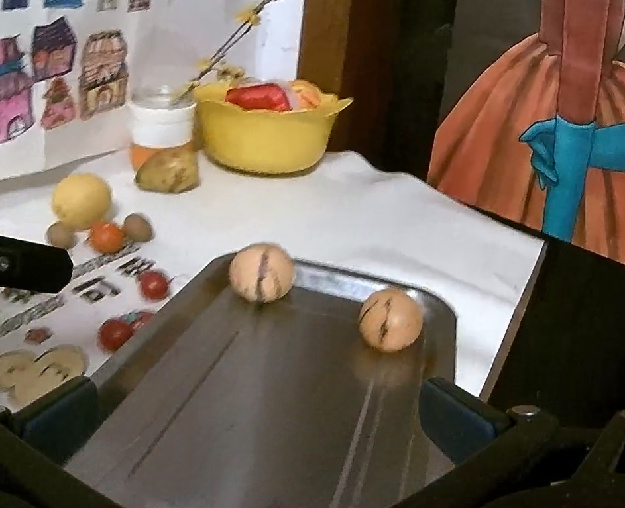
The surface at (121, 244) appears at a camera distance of 42 centimeters.
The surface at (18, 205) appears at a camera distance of 47 centimeters.
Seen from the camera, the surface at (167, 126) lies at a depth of 55 centimeters.
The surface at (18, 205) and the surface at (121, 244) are 16 centimeters apart.
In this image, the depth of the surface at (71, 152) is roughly 51 centimeters.
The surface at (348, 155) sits 73 centimeters from the camera.
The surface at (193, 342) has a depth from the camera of 33 centimeters.
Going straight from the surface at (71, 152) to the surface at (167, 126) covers 12 centimeters.
